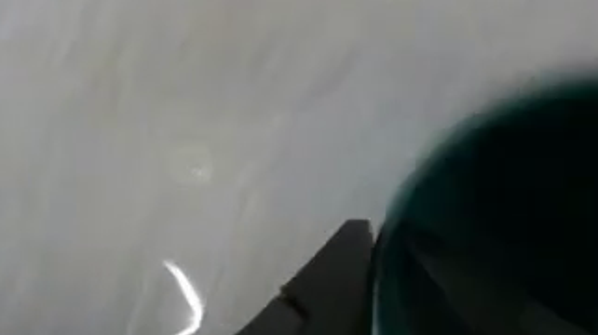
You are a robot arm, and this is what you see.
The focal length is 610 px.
The spot at (25, 136) lies at roughly 20.0 cm from the camera.
The z-distance from the camera to the spot at (258, 278) is 22.8 cm.
The estimated depth of the spot at (138, 168) from the camera is 20.9 cm.
The estimated distance from the spot at (28, 263) to the spot at (64, 332) is 2.9 cm.
In camera coordinates, the spot at (280, 112) has a depth of 21.0 cm.
